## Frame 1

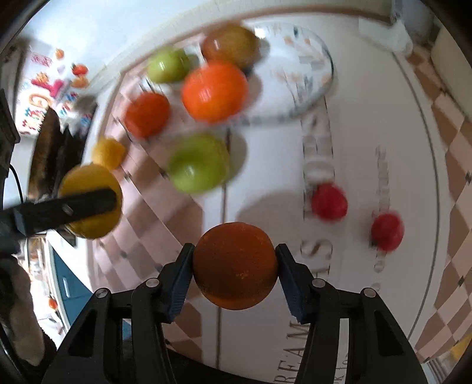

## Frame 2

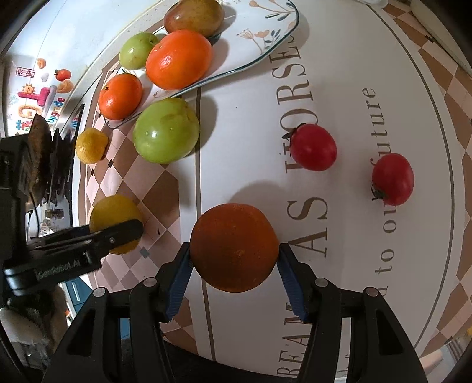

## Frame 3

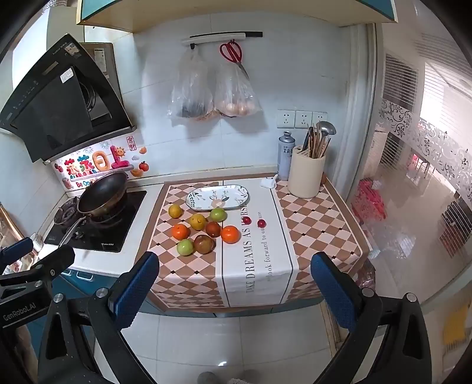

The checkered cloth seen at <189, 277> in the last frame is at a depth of 21.2 in.
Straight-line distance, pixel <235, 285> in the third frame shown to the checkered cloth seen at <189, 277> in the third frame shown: 6.1 in.
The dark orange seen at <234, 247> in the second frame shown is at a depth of 3.6 in.
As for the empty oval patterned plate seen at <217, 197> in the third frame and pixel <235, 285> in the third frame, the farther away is the empty oval patterned plate seen at <217, 197> in the third frame.
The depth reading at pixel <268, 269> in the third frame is 21.4 in.
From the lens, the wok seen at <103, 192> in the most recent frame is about 31.1 in away.
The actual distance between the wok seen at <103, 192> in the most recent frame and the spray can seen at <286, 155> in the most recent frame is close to 37.8 in.
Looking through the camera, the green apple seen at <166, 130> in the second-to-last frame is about 4.5 in away.
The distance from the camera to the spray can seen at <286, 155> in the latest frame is 32.0 in.
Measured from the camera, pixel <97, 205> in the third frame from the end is 3.7 in away.
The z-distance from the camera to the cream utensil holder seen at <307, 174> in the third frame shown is 27.8 in.
